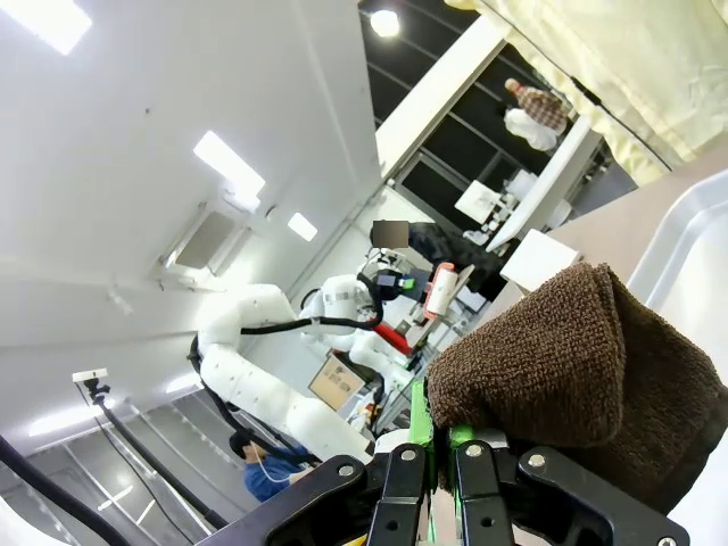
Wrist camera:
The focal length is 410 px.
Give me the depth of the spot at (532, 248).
71 centimeters
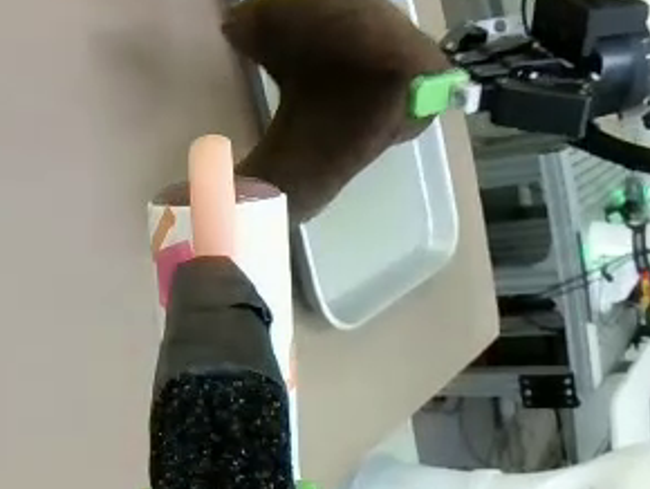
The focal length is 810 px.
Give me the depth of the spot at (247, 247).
22 centimeters
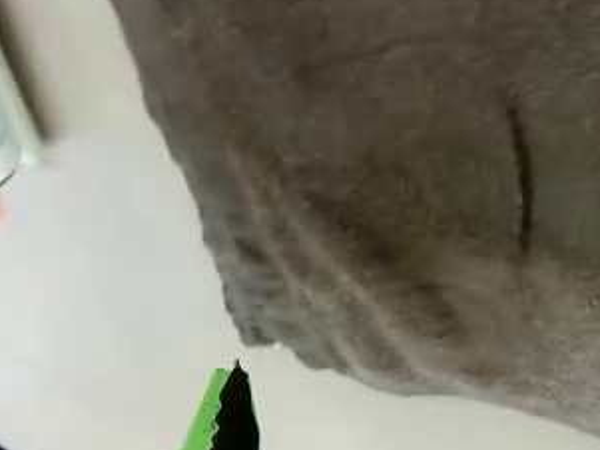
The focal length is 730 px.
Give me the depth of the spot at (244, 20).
18 centimeters
